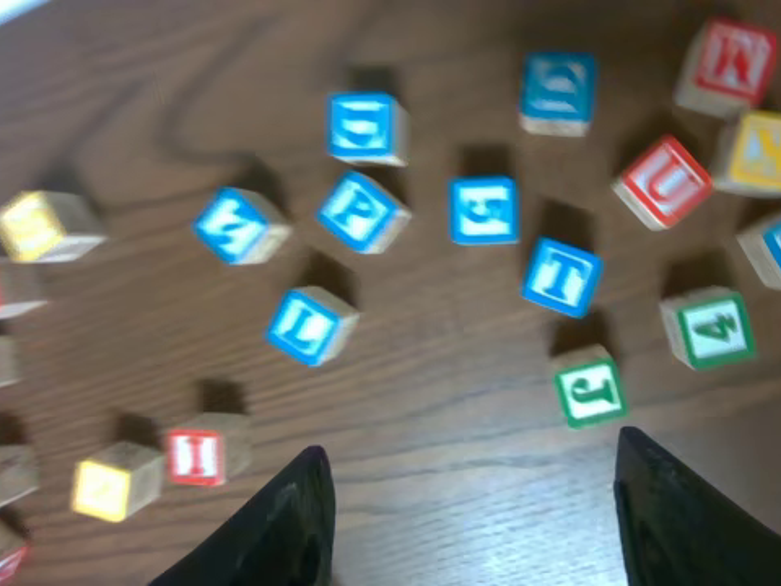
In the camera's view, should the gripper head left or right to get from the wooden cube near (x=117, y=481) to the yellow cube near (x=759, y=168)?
Right
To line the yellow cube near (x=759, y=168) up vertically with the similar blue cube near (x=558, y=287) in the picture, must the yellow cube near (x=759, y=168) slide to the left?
Yes
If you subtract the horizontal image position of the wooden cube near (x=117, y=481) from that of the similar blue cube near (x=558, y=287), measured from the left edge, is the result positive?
Yes
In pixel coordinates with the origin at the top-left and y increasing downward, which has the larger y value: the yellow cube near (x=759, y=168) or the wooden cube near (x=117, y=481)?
The wooden cube
